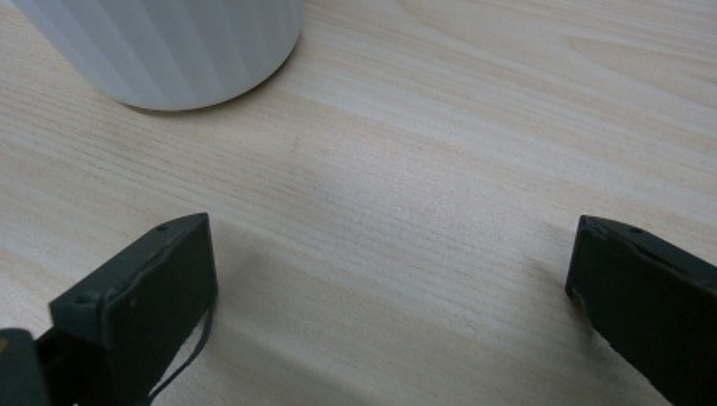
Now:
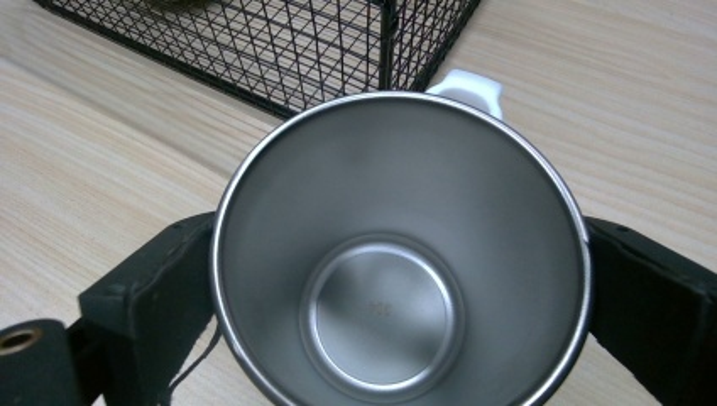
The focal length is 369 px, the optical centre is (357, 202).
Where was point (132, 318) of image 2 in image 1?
on the gripper
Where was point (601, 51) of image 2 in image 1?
out of view
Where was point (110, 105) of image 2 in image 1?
out of view
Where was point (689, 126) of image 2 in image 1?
out of view
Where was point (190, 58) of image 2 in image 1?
out of view
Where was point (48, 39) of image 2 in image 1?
out of view
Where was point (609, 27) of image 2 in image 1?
out of view
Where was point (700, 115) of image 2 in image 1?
out of view
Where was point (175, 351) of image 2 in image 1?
on the gripper
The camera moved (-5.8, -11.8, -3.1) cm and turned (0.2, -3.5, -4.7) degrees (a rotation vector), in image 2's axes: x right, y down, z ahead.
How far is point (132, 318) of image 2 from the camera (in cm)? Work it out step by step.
In image 1: it moves with the camera, so can't triangulate
Estimated depth ~ 5.6 cm
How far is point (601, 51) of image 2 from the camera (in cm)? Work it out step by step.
In image 1: out of view, so can't triangulate
Estimated depth ~ 25.4 cm
